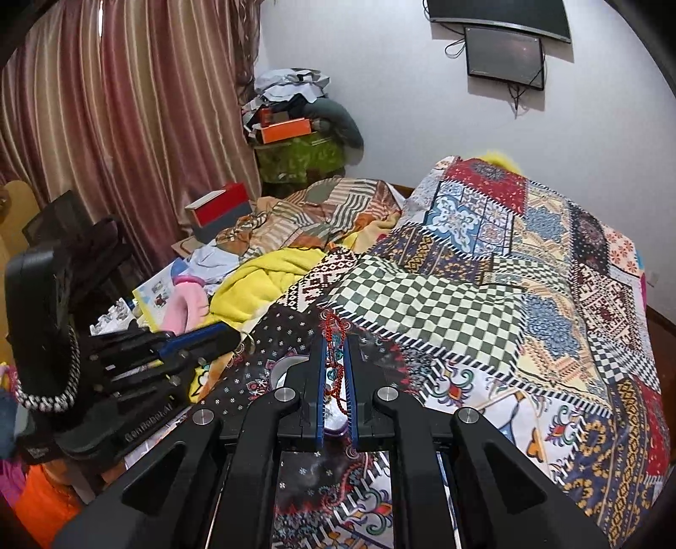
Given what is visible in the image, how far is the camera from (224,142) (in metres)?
1.47

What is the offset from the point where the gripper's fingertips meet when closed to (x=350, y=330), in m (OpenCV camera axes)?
(0.024, 0.025, 0.185)

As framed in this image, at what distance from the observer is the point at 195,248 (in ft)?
3.53

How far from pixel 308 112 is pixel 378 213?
0.85m

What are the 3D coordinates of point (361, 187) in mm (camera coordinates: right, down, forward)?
(131, -379, 1028)

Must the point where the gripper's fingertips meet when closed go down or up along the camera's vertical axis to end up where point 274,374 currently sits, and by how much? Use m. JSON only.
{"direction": "down", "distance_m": 0.061}

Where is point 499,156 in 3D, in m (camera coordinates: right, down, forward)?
(0.902, -0.656, 1.055)

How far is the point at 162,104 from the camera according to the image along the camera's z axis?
3.599 ft

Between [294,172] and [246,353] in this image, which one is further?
[294,172]

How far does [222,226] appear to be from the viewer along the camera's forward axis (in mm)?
1074

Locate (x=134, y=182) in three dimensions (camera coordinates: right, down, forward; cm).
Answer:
(-115.2, -57.5, 115.0)

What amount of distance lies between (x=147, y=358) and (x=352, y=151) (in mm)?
1794

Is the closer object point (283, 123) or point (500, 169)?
point (500, 169)

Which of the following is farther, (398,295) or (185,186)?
(185,186)

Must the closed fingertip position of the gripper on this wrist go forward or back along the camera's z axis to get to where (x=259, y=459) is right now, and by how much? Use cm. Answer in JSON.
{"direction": "back", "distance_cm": 7.8}

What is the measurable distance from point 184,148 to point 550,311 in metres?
1.86

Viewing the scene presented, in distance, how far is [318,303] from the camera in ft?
1.16

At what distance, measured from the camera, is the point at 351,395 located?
8.0 centimetres

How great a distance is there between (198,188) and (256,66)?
1.10 meters

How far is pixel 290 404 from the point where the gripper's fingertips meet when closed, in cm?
5.8

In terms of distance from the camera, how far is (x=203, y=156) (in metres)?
1.43

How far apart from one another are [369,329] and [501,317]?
0.17m

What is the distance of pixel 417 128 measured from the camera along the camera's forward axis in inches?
49.91

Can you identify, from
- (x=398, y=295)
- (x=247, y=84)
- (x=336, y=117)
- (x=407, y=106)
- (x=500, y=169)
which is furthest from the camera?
(x=247, y=84)

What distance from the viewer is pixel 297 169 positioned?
1437 mm

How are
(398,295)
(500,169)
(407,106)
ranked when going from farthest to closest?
(407,106), (500,169), (398,295)

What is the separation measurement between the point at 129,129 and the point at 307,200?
3.963 ft
